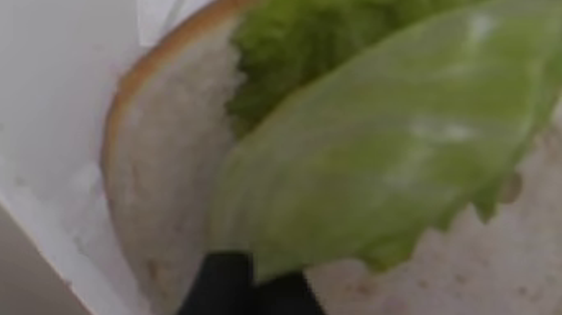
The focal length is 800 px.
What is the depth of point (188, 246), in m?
0.16
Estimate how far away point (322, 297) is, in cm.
15.7
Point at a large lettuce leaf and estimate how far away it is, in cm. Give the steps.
Location: (411, 133)
Edge pixels: (355, 56), (451, 219)
Size in pixels = √((451 − 355)² + (219 − 56)²) = 189 px
Real size ≈ 2.7 cm
Depth = focal length × real size ÷ size in pixels = 800 × 2.7 ÷ 189 = 11.4 cm
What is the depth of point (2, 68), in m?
0.17
